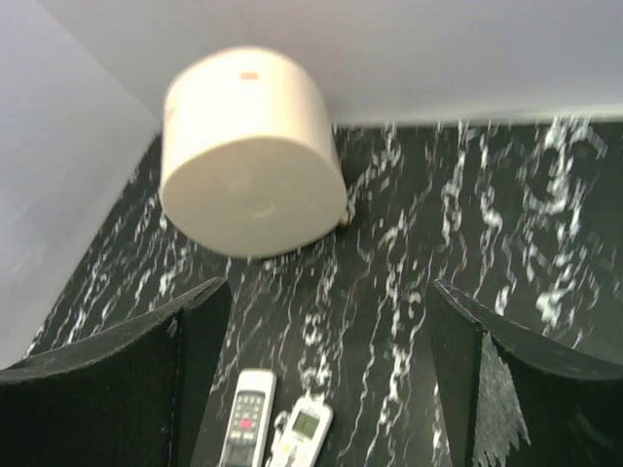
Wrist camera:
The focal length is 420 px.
closest to cam between the spot at pixel (457, 127) and the spot at pixel (502, 250)? Answer in a sentence. Checking the spot at pixel (457, 127) against the spot at pixel (502, 250), the one with less depth is the spot at pixel (502, 250).
Which would the camera see as farther away: the spot at pixel (340, 244) or the spot at pixel (106, 438)? Answer in a sentence. Of the spot at pixel (340, 244) and the spot at pixel (106, 438), the one with the larger depth is the spot at pixel (340, 244).
what is distance of the spot at pixel (384, 26) to the camera
Answer in a sentence. The distance from the camera to the spot at pixel (384, 26) is 58 cm.
